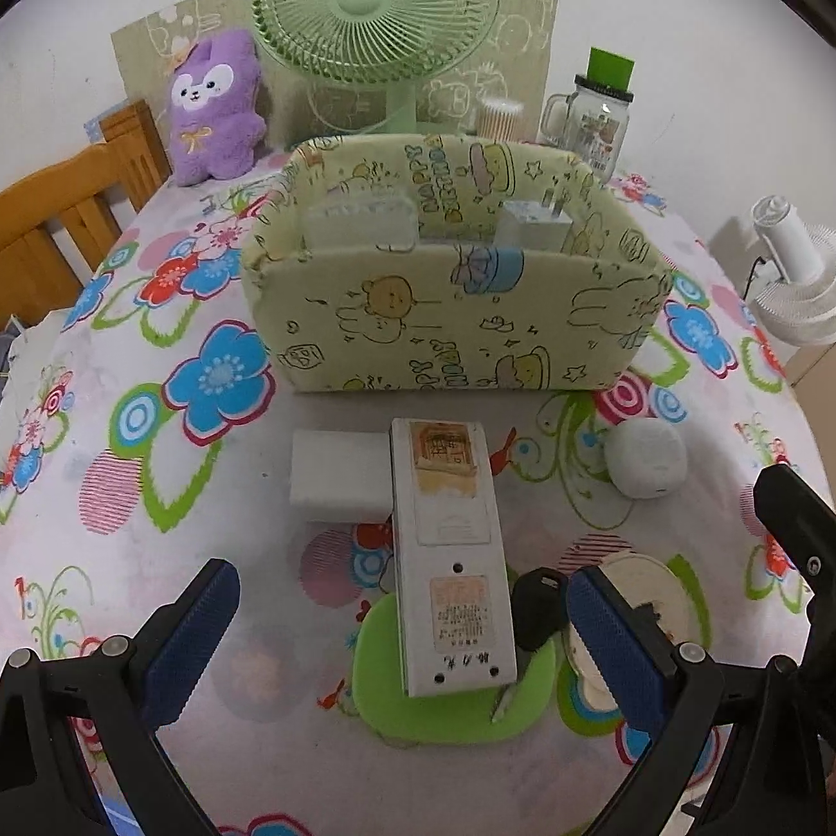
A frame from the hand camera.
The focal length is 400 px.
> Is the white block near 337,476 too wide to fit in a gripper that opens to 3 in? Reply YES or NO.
NO.
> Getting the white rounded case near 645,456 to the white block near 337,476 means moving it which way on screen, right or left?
Left.
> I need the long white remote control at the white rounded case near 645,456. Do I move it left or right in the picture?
Right.
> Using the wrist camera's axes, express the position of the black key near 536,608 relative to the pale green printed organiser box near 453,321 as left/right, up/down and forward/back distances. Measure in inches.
Right: 1.5 in, down: 5.0 in, back: 0.1 in.
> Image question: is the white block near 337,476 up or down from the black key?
Up.
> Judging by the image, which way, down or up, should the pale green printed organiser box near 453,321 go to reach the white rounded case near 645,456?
Down.
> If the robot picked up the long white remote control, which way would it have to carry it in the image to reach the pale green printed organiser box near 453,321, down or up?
Up.
